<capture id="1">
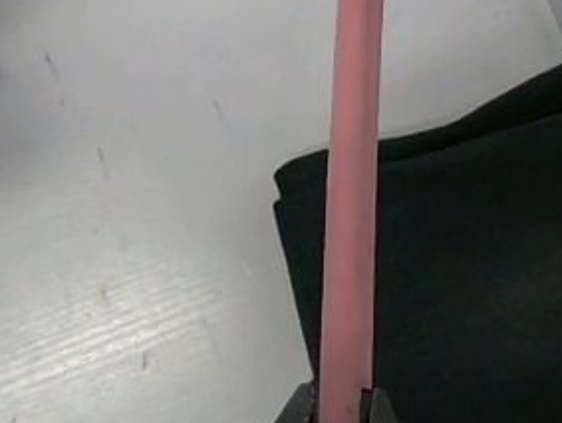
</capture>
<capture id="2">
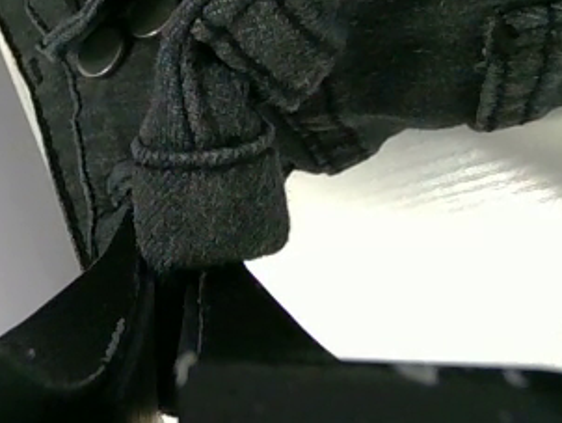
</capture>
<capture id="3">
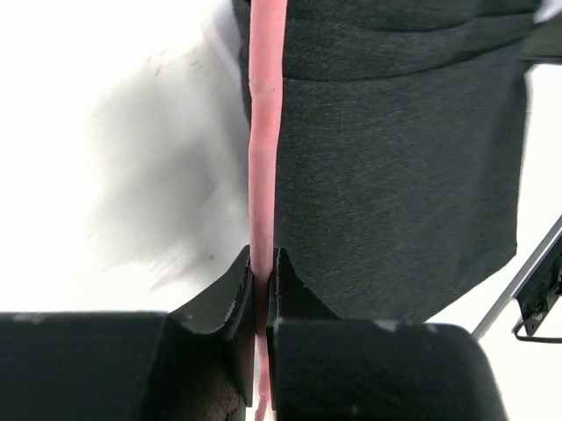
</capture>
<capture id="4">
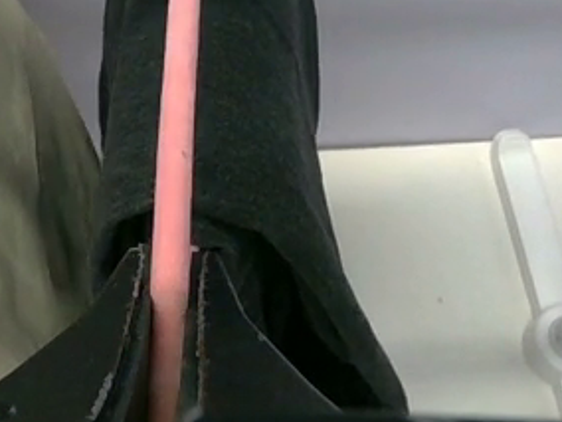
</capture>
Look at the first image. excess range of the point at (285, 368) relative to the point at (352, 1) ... 25.6cm.
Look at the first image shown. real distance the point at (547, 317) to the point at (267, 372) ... 14.5cm.
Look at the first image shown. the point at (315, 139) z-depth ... 41.7cm.
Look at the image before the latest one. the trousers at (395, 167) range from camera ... 23.9cm.
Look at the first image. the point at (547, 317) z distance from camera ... 37.9cm.
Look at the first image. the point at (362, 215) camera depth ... 12.8cm.
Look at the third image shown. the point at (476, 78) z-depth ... 25.9cm.
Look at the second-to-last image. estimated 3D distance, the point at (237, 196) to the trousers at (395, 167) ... 11.2cm.
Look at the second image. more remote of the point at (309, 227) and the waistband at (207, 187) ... The point at (309, 227).
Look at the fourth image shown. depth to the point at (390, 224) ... 65.5cm.
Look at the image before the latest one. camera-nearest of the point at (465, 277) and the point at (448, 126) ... The point at (448, 126).
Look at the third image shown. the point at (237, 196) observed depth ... 21.2cm.
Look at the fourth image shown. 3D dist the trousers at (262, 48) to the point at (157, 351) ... 9.5cm.
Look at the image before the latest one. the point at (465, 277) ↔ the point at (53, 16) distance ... 37.7cm.
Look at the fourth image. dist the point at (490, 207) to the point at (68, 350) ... 61.3cm.
